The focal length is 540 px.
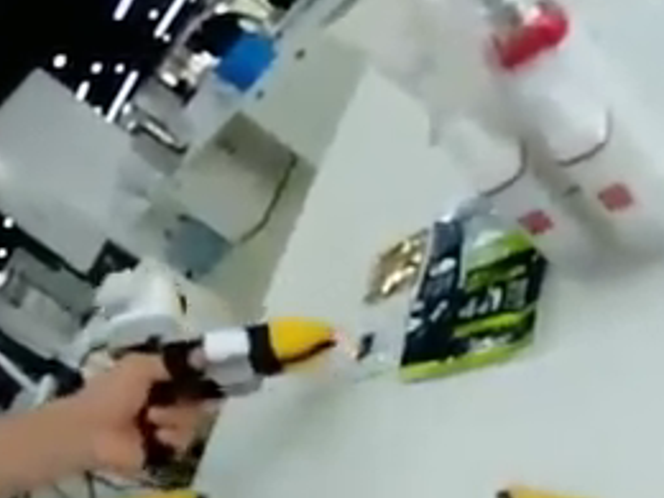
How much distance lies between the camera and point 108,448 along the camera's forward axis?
361 millimetres

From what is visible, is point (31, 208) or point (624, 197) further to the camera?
point (31, 208)

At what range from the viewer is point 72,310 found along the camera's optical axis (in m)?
4.904

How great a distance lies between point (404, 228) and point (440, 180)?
58mm

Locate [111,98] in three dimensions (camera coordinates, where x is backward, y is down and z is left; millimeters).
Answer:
(-4865, -1502, 2203)

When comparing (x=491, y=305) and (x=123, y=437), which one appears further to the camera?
(x=123, y=437)

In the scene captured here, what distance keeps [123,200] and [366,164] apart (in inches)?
164.25

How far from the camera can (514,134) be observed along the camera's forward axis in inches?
9.46

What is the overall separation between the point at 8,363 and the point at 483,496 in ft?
1.869

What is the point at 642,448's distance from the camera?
0.635ft

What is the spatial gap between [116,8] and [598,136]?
569.9 cm

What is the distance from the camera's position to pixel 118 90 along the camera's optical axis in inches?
192.46

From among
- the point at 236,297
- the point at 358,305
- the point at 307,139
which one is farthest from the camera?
the point at 236,297

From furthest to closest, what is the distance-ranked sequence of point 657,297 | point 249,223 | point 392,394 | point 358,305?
point 249,223 > point 358,305 > point 392,394 > point 657,297

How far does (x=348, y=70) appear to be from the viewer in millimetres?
2745

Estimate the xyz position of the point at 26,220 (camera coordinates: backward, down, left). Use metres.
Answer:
(-4.410, -0.273, 2.846)

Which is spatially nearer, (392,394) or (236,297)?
(392,394)

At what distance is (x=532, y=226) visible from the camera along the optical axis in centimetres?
26.4

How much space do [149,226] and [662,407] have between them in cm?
461.2

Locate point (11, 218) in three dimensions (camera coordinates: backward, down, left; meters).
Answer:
(-4.422, -0.303, 3.041)

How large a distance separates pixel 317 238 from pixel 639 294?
0.465 meters

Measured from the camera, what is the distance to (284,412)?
0.472 m

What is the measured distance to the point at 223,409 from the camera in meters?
0.593
